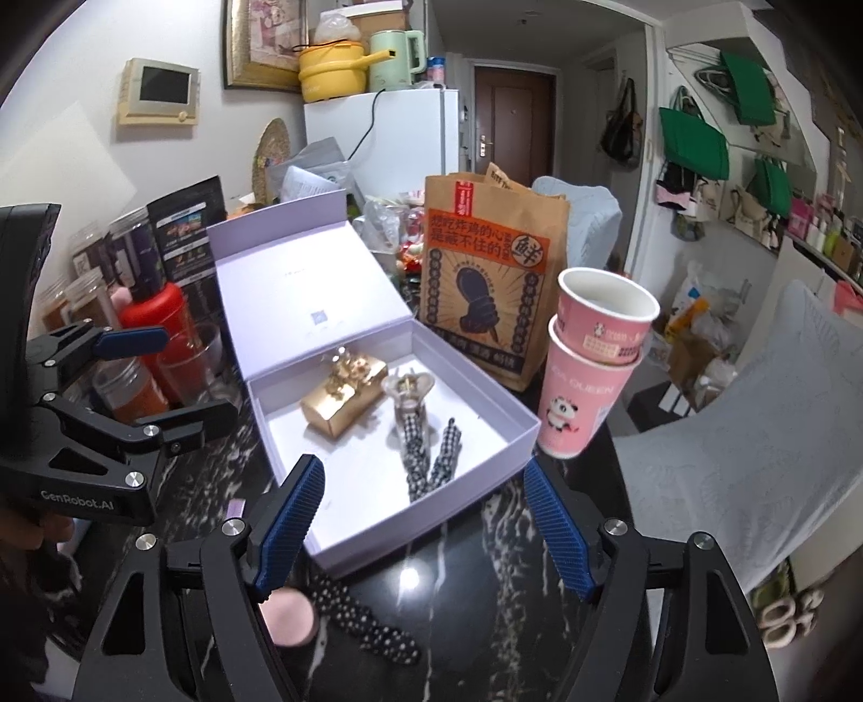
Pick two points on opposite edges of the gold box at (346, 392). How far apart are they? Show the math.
Actual size ≈ 5.6 cm
Edge pixels: (327, 378), (367, 408)
Size in the image = √((367 − 327)² + (408 − 378)²) = 50 px
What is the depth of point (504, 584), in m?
0.222
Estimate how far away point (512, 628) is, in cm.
19.0
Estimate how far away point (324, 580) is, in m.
0.211
